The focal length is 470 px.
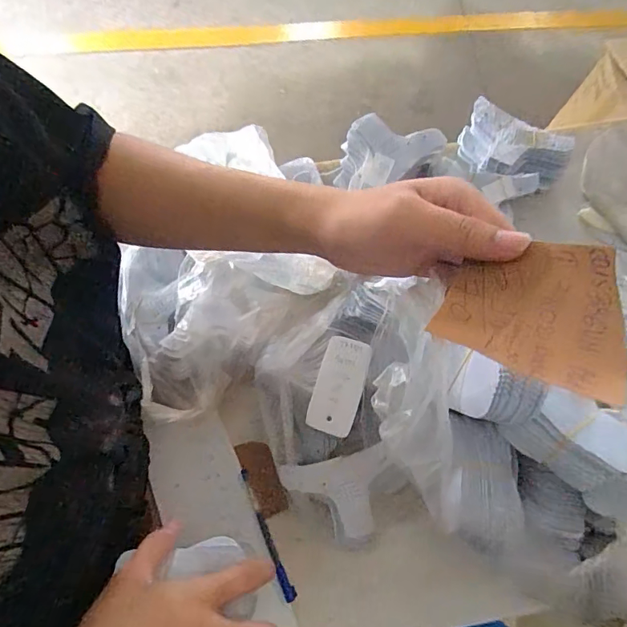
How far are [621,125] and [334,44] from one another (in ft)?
5.19

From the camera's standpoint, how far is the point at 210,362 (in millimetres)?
508

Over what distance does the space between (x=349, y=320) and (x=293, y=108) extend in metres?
1.65

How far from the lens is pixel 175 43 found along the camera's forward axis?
214.4cm

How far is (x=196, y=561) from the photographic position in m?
0.37

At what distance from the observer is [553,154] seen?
0.61 m

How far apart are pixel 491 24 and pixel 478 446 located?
212.5cm

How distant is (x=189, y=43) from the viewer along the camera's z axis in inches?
82.90

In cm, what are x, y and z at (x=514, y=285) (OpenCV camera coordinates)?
(10.1, -1.4, 23.8)

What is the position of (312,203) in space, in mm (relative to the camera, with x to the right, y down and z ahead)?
(-1, -68, 290)

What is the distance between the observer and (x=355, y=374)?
0.51m

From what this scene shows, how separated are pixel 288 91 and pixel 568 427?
1.83 m

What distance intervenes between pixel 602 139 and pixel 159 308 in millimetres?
688

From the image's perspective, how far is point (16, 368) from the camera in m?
0.28

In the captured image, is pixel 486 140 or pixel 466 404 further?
pixel 486 140

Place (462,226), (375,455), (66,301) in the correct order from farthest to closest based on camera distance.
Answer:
1. (375,455)
2. (66,301)
3. (462,226)

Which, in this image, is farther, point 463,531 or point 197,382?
point 197,382

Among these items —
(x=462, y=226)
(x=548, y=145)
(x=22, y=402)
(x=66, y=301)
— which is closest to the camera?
(x=462, y=226)

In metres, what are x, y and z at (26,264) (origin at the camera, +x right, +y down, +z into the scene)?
(-0.185, -0.032, 0.304)

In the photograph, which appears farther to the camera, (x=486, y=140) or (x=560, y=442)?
(x=486, y=140)

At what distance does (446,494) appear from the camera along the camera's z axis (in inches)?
16.88

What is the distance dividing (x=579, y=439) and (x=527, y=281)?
0.25 m

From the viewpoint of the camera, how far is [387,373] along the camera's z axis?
1.486 feet
